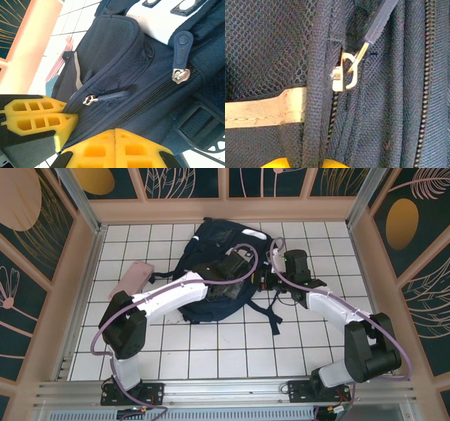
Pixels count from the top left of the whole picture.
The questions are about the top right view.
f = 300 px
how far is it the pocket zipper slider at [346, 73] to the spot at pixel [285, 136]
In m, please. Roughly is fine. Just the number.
0.03
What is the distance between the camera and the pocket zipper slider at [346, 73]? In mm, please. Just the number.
96
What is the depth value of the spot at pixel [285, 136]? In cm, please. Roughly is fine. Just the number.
9
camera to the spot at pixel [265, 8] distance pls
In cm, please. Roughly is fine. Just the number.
11
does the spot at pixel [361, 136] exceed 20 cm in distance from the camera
No.
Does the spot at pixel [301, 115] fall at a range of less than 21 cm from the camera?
Yes.
